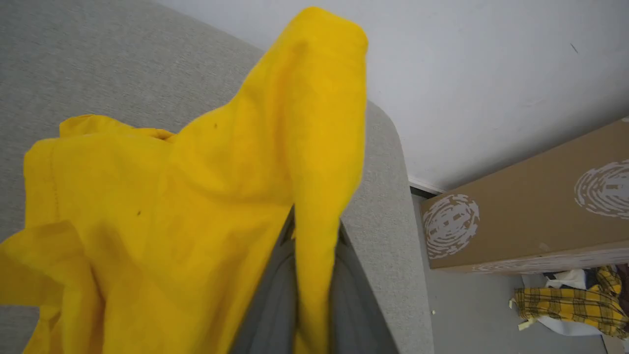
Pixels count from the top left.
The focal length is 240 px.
- At what distance from the camera does the yellow plaid cloth at [570, 299] appear?
- roughly 770 mm
- Can you tell me whether the spot at [237, 52] or the brown cardboard box at [530, 207] is closer to the camera?
- the spot at [237, 52]
- How far away does the spot at [228, 83] sit from the point where this was shot?
- roughly 286 mm
- the depth at the spot at [51, 57]?
- roughly 202 mm
- Is the spot at [213, 141] nearer to the camera than the spot at [404, 63], or the other way round?
- the spot at [213, 141]
- Give me the range from the camera to the spot at [135, 119].
- roughly 213 mm
- What's the camera's distance to the spot at [559, 161]?
- roughly 544 mm
